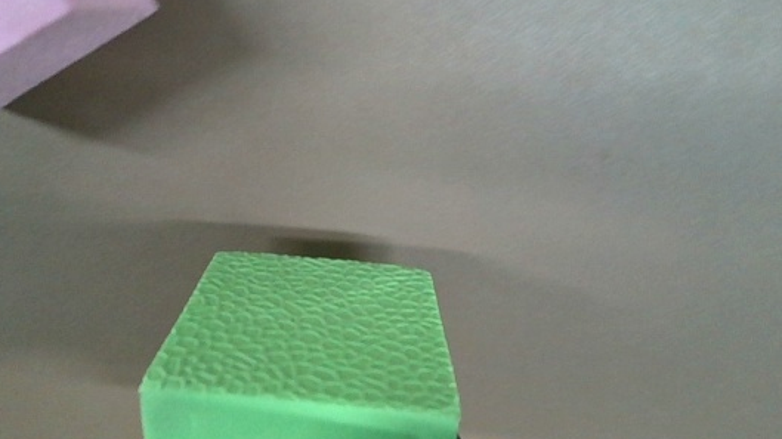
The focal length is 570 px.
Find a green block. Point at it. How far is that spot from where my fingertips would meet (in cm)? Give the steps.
Where the fingertips would meet: at (310, 410), depth ≈ 16.4 cm
Green block: at (300, 398), depth ≈ 10.8 cm
Forward = object depth - fingertip depth = 10.8 - 16.4 = -5.6 cm
Right of the fingertips ≈ 0.2 cm
Down from the fingertips ≈ -2.3 cm
Straight-line distance = √(forward² + right² + down²) = √((-5.6)² + 0.2² + (-2.3)²) = 6.1 cm
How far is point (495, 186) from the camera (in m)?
0.186
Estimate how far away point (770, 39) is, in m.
0.173
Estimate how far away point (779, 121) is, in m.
0.181
